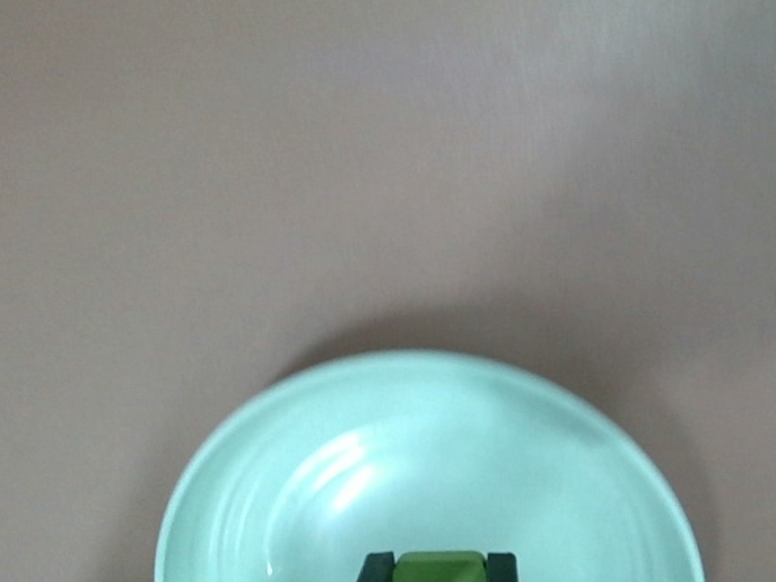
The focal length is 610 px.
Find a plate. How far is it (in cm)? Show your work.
Position in the image: (399, 452)
Endpoints: (169, 503), (681, 507)
Apparent span = √((681 − 169)² + (507 − 503)²) = 512 px
Actual span ≈ 17.5 cm
Depth = focal length × actual span ÷ apparent span = 610 × 17.5 ÷ 512 = 20.8 cm
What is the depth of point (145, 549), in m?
0.251
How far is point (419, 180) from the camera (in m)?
0.209
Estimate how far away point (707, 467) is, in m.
0.227
